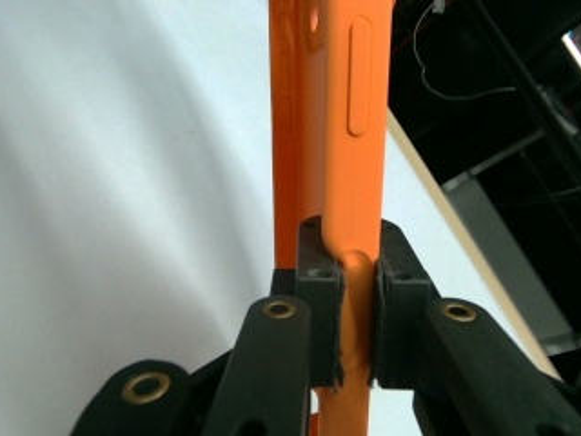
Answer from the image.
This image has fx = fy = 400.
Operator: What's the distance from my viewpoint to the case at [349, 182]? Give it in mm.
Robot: 74 mm.
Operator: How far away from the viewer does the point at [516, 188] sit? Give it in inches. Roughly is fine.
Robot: 56 in.
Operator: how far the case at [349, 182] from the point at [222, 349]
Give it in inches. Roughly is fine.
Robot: 5 in.
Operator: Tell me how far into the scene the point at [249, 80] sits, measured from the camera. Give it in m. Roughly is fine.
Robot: 0.28 m.
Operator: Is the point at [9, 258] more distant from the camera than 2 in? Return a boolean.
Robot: True
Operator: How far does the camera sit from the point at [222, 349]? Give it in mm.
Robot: 169 mm.
